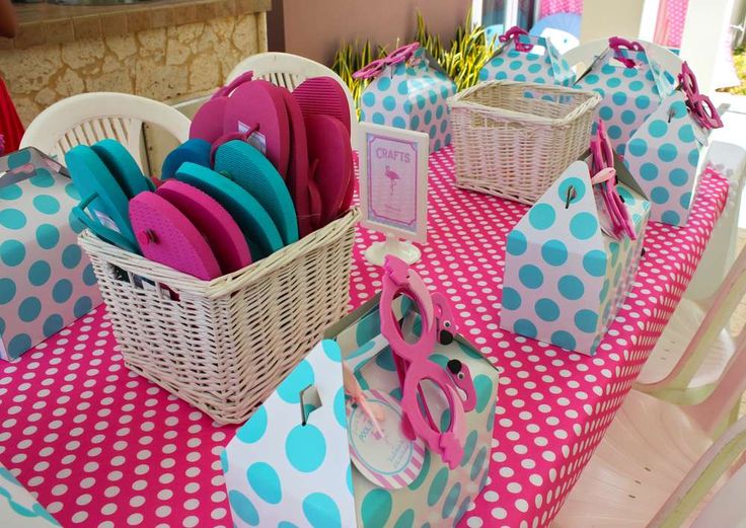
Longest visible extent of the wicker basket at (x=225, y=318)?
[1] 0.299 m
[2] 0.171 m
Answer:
1
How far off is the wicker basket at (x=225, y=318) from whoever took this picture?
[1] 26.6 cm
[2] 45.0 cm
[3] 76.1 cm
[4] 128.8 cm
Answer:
4
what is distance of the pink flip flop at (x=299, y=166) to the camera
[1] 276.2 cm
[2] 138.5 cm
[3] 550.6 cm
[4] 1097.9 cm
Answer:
2
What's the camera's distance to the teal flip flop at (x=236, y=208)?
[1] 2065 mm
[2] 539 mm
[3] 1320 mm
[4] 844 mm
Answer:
3
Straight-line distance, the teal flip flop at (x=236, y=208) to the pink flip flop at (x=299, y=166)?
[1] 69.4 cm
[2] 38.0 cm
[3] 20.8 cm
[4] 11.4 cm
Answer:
4
